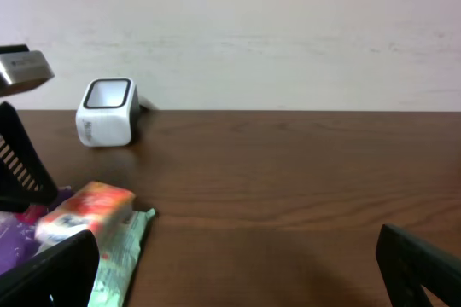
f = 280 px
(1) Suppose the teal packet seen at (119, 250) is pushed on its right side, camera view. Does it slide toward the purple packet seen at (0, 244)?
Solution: Yes
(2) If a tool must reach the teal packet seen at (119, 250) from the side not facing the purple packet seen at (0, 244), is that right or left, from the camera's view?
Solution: Right
